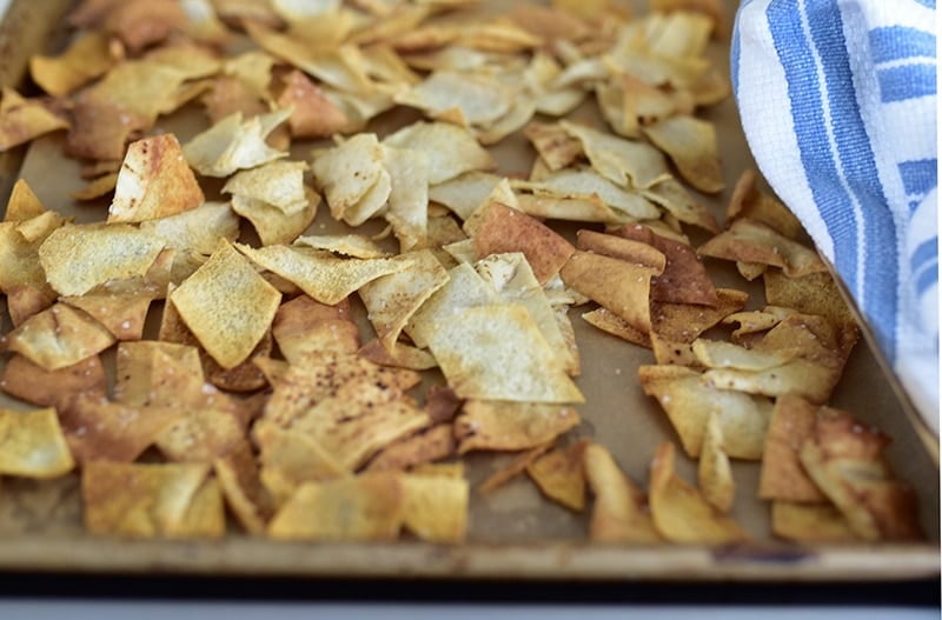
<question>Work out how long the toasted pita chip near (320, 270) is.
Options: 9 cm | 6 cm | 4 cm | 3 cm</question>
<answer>6 cm</answer>
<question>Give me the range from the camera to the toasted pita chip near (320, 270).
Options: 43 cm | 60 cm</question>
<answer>60 cm</answer>
